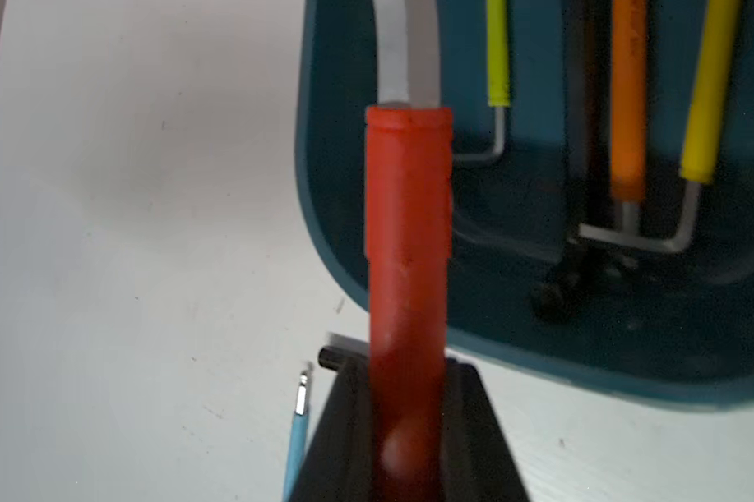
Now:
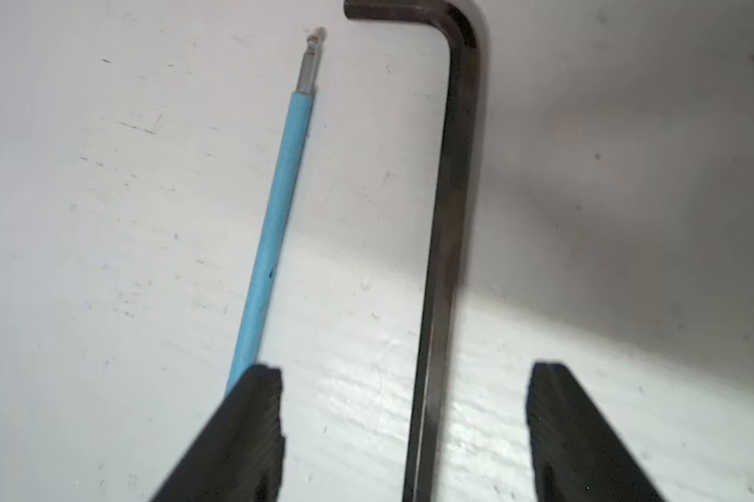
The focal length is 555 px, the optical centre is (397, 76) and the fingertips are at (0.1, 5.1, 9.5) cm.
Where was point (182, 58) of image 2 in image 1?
[234, 367]
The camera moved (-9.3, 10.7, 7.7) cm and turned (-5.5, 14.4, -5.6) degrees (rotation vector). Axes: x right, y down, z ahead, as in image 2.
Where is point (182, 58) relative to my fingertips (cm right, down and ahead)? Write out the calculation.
Same point in image 1: (234, 367)
Lens distortion: small, but non-square pixels can throw off triangulation
Depth by eye: about 18.9 cm
Right of the camera = (x - centre x) * depth / focal length = (182 - 397) * 18.9 / 555 = -7.3 cm
Down from the camera = (y - centre y) * depth / focal length = (58 - 76) * 18.9 / 555 = -0.6 cm
Offset = (right, down, depth) - fingertips = (-7.3, -0.6, 18.9) - (0.1, 5.1, 9.5) = (-7.4, -5.7, 9.4) cm
Between the fingers? no
